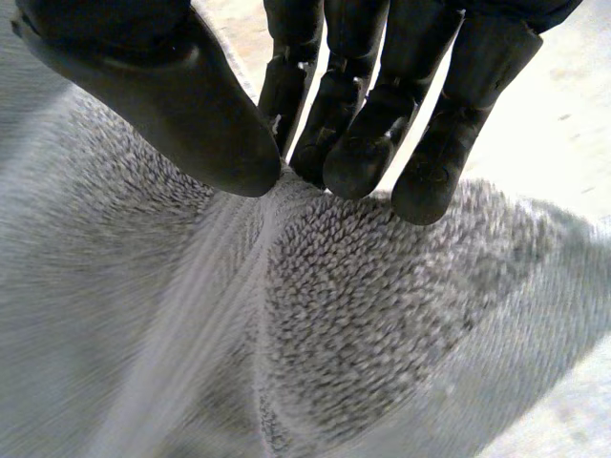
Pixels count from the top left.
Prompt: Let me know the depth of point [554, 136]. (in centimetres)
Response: approximately 68.0 centimetres

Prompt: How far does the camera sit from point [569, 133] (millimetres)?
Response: approximately 683 millimetres

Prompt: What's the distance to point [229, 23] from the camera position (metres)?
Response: approximately 0.832 metres

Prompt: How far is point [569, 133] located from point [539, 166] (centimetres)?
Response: approximately 10.1 centimetres

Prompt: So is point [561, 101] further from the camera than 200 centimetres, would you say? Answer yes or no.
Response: no

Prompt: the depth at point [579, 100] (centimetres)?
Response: approximately 70.8 centimetres

